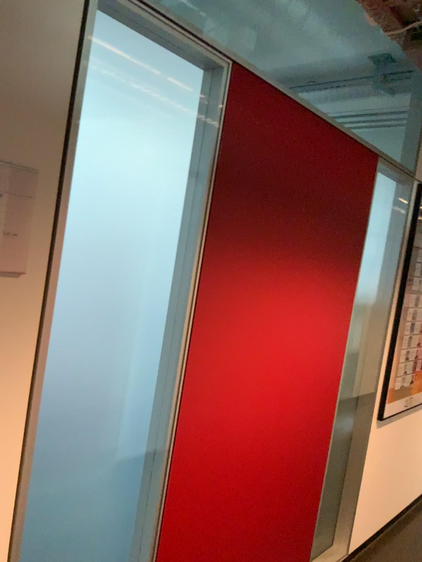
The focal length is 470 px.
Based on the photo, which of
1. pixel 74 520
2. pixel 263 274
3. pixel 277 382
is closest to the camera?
pixel 74 520

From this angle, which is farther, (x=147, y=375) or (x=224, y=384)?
(x=224, y=384)

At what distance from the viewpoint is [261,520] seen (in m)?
1.85

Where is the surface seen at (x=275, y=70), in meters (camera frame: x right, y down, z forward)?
(0.45, -1.43, 3.27)

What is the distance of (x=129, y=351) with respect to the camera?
1.36 m

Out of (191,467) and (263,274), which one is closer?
(191,467)

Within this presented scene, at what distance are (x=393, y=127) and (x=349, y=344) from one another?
121 cm

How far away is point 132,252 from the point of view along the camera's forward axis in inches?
51.8

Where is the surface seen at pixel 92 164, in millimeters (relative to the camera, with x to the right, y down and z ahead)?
(-294, -275, 1170)

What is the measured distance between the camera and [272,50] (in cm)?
310

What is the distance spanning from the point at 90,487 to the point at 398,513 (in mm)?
2662

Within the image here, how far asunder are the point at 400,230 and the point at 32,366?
6.82ft

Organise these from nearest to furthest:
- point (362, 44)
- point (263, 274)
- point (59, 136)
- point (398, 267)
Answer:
1. point (59, 136)
2. point (263, 274)
3. point (398, 267)
4. point (362, 44)

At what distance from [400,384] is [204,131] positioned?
205cm

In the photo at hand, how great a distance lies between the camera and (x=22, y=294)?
0.99 meters

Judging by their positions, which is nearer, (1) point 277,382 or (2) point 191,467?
(2) point 191,467

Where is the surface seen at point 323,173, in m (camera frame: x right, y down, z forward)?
(0.44, -0.40, 1.83)

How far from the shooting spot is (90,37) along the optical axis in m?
1.05

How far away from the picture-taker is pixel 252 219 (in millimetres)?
1542

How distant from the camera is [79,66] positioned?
1004 millimetres

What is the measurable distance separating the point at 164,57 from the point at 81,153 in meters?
0.39

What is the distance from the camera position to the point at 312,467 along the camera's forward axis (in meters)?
2.11

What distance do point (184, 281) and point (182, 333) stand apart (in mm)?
157
